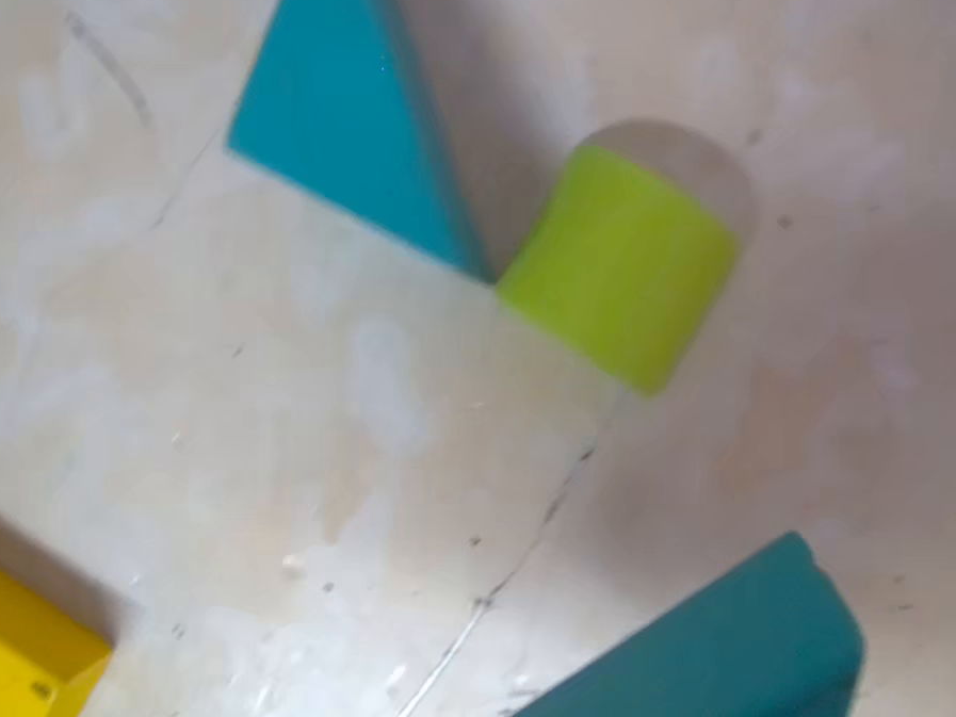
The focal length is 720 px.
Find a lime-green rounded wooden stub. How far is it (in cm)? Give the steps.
Pixel: (616, 275)
Endpoints: (541, 219), (705, 316)
Span in the image = sqrt((705 - 541)**2 + (316 - 219)**2) = 191 px
Actual span ~ 3.2 cm
Depth = focal length * actual span / span in the image = 720 * 3.2 / 191 = 12.1 cm
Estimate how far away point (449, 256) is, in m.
0.105
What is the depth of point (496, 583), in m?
0.138
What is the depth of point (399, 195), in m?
0.105
